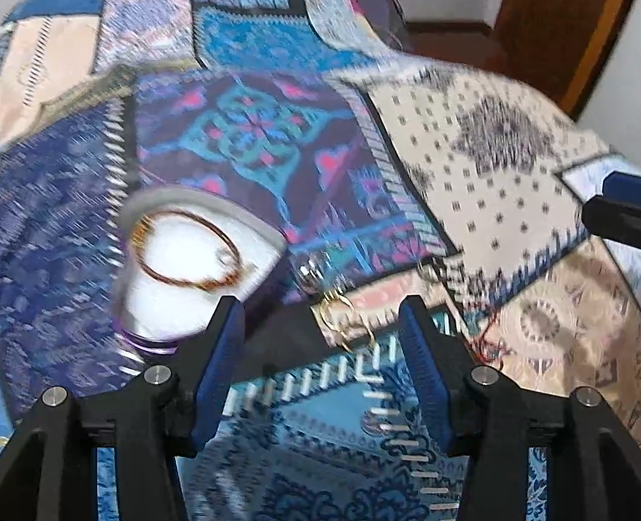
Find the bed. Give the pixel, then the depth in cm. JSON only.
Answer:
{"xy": [500, 163], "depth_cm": 26.7}

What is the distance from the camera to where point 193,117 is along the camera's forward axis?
25.7 cm

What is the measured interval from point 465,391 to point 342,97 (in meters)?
0.28

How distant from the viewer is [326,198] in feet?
0.84

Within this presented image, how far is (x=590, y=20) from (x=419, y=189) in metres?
1.79

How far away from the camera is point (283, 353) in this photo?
191 mm

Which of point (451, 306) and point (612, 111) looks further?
point (612, 111)

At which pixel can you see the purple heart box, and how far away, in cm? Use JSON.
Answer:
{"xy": [196, 258], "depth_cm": 19.3}

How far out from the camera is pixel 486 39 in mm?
1776

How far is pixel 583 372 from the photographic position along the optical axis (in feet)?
0.60

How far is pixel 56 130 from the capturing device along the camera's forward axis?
23.6cm

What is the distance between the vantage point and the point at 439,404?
75 mm

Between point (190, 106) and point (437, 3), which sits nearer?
point (190, 106)

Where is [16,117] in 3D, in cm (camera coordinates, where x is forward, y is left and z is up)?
(33.8, 41.3, 17.5)

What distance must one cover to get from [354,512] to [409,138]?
0.28 meters

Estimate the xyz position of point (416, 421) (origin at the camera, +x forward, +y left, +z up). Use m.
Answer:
(0.174, -0.049, -0.085)

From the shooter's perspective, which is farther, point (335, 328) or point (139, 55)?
point (139, 55)

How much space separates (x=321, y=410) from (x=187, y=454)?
0.11 metres

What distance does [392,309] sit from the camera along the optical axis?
0.21 metres
